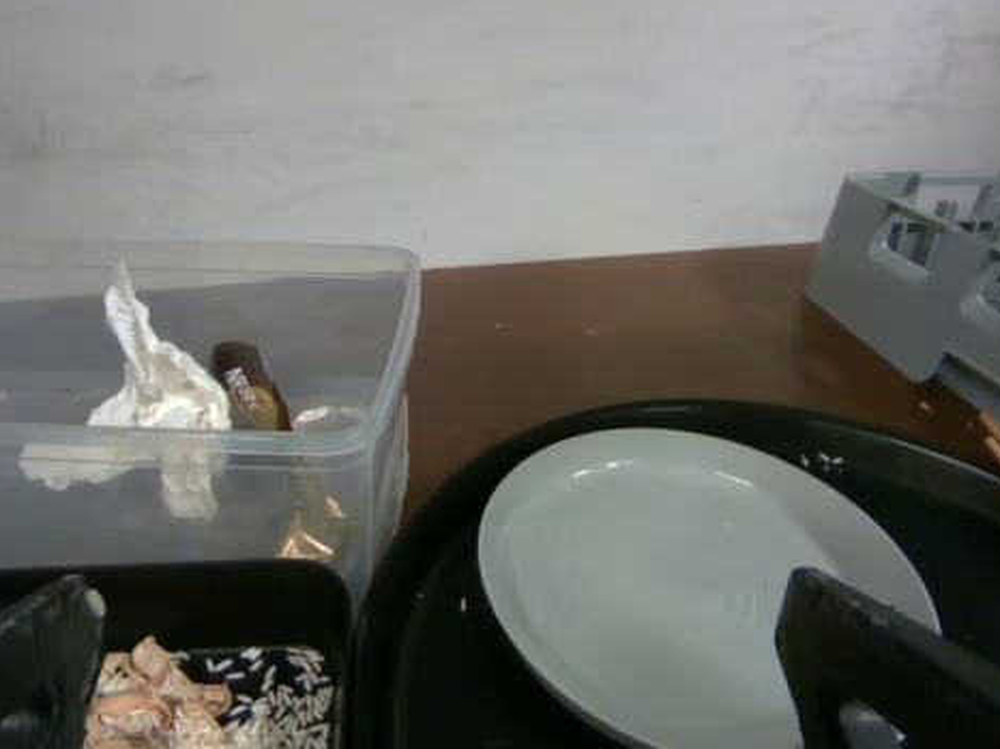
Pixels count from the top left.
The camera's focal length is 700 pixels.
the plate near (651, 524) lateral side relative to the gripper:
Right.
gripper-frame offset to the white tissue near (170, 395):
Left: 13.9 cm, down: 9.7 cm, forward: 23.8 cm.
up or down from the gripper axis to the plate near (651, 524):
Down.
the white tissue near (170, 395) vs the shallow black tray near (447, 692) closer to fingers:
The shallow black tray.
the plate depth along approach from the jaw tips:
20.4 cm.
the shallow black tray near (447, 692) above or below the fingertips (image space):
Below.
